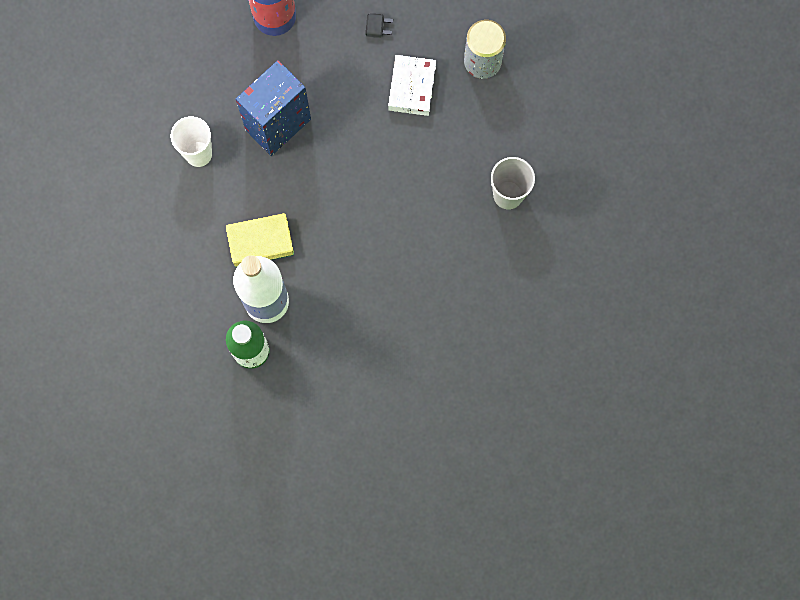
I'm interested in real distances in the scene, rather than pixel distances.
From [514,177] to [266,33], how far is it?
50.5cm

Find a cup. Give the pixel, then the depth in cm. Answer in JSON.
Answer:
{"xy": [192, 140], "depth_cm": 277.7}

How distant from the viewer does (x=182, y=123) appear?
2.695 meters

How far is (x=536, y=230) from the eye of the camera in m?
2.766

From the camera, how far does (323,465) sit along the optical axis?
2.692m

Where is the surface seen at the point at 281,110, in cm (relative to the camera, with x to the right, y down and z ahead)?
(-19.2, -30.8, 262.2)

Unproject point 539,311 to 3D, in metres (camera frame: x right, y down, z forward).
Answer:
(0.237, 0.020, 2.741)

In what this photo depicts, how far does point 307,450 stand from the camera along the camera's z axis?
8.848ft

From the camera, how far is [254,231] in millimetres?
2726

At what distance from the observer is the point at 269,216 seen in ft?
8.965

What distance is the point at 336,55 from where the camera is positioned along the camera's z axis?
2823 millimetres

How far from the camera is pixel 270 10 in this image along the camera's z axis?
2707 millimetres

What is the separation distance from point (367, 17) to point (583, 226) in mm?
524

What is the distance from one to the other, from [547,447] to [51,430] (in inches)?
32.67

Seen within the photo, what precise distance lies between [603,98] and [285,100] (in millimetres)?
573
